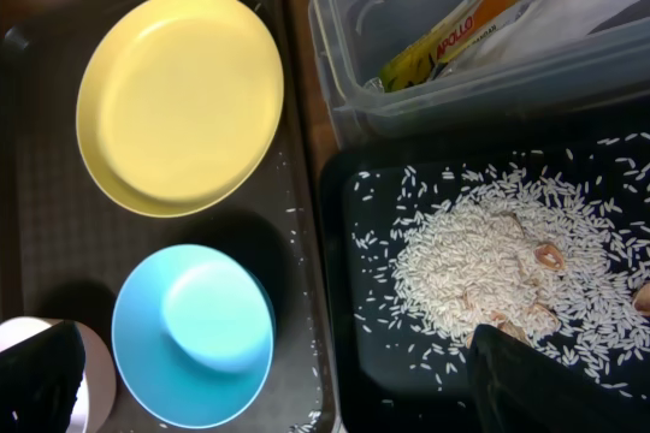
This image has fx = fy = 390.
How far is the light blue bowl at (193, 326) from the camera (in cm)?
27.4
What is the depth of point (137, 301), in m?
0.286
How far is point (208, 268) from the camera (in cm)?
30.1
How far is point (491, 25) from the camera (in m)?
0.227
